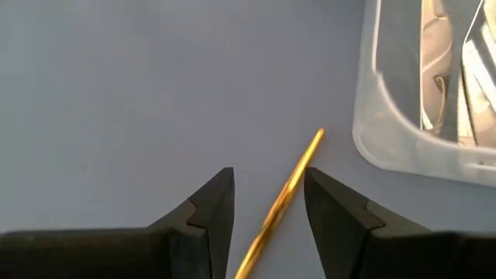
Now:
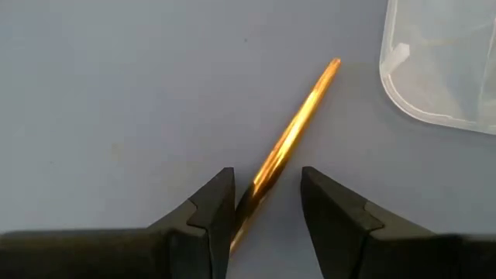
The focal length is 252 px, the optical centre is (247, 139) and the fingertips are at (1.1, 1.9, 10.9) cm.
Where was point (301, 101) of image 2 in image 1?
[299, 158]
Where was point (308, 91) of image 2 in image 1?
[304, 150]
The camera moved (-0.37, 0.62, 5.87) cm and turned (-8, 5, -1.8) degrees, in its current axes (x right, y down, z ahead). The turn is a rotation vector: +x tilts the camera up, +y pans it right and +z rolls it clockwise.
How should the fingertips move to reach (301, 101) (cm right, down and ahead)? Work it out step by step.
Match in image 1: (299, 158)
Lens distortion: small
Corrected for the turn = (299, 158) rotated by (8, -5, 1.8) degrees = (276, 124)
Disparity in x = 276 - 301 = -25 px
Pixels from centre = 276 - 247 = 29 px
Depth = (focal length * move right - pixels from centre * move ahead) / disparity = (252 * (-0.37) - 29 * 5.87) / (-25) = (-93.24 - 170.23) / (-25) = -263.47 / (-25) = 10.5 cm
Right of the camera = (x - centre x) * depth / focal length = (301 - 247) * 10.5 / 252 = 2.2 cm
Down from the camera = (y - centre y) * depth / focal length = (101 - 139) * 10.5 / 252 = -1.6 cm
From the fingertips = (right, down, depth) - fingertips = (2.2, -1.6, 10.5) - (1.1, 1.9, 10.9) = (1.1, -3.5, -0.4) cm
Would closing now pinch that exact spot? no
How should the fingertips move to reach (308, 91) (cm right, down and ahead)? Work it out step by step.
Match in image 1: (304, 150)
Lens distortion: small, but the shift is too small to rely on once the turn is undone
Depth ≈ 11.3 cm
Right of the camera = (x - centre x) * depth / focal length = (308 - 247) * 11.3 / 252 = 2.7 cm
Down from the camera = (y - centre y) * depth / focal length = (91 - 139) * 11.3 / 252 = -2.2 cm
From the fingertips = (right, down, depth) - fingertips = (2.7, -2.2, 11.3) - (1.1, 1.9, 10.9) = (1.6, -4.1, 0.4) cm
Would closing now pinch that exact spot? no
